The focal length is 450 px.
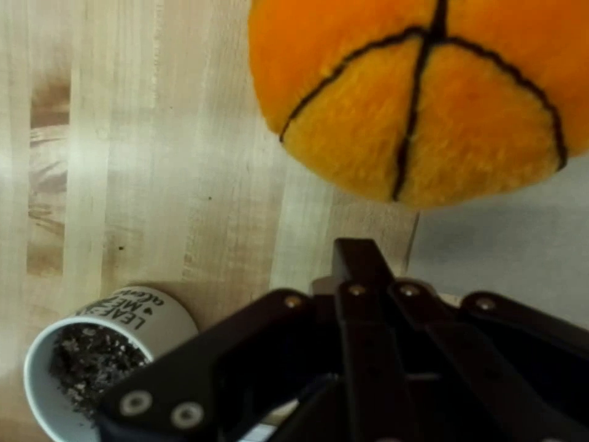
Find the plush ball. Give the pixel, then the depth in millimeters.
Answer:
(449, 97), 125 millimeters

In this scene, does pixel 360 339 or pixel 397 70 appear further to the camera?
pixel 397 70

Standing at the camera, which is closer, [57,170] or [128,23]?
[128,23]

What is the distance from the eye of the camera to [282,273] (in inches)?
9.89

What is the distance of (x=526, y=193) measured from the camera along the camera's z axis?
0.715 feet

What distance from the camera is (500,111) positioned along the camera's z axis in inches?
4.96

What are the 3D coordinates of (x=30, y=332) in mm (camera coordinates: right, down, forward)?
(-174, 74, 291)

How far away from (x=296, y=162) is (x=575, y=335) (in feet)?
0.513

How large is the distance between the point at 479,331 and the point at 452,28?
0.252 ft

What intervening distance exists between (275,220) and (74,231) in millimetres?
127

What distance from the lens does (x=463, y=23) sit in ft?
0.389

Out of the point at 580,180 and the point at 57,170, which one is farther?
the point at 57,170

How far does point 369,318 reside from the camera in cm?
11.0

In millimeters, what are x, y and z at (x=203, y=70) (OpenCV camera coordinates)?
(-49, -81, 239)

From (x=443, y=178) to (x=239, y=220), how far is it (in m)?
0.135

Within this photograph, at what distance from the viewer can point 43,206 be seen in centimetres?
27.1

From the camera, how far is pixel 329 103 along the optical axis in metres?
0.137

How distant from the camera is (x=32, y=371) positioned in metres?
0.230
